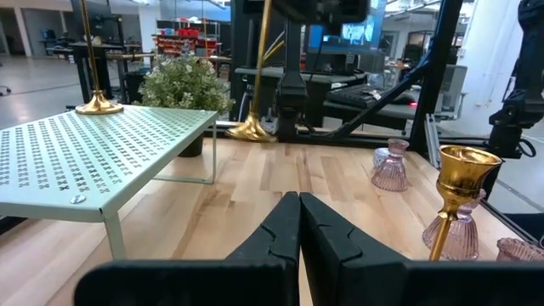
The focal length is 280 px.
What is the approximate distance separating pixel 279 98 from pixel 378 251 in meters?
0.678

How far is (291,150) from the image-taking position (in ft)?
2.238

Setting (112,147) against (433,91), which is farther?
(433,91)

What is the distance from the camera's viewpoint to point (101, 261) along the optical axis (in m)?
0.330

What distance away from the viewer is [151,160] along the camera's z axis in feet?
0.882

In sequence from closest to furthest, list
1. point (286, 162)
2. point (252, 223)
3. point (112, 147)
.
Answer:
point (112, 147) → point (252, 223) → point (286, 162)

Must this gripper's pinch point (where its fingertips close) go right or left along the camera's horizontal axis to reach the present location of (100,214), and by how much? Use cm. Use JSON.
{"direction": "left", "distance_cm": 13.0}

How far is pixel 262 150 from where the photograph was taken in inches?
26.46

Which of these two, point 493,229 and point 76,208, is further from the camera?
point 493,229

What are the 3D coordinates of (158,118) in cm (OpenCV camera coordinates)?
(-17.6, -5.6, 41.7)

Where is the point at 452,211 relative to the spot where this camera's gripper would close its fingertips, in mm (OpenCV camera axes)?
(110, 19, 74)

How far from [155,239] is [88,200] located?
7.53 inches

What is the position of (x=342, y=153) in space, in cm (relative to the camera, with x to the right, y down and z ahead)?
(17.2, -0.5, 69.0)

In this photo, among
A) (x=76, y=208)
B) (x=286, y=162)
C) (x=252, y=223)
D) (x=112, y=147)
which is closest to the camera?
(x=76, y=208)

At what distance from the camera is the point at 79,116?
400 millimetres

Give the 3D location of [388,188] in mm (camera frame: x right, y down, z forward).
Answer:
(218, 63, 527)

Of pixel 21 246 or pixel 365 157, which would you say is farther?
pixel 365 157

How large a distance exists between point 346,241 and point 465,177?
15.0 cm

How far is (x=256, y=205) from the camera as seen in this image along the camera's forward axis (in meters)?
0.455

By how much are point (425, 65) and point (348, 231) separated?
0.730m

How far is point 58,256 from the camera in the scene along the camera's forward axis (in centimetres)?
33.7

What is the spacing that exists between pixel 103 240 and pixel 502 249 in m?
0.514

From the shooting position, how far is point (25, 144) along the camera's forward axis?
0.293 metres

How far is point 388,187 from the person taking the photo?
527 millimetres

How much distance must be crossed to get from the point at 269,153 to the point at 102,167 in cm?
44.0

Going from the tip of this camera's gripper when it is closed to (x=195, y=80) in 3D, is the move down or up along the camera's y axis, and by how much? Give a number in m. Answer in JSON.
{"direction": "up", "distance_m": 0.177}

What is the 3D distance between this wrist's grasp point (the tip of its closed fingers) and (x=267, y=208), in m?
0.349
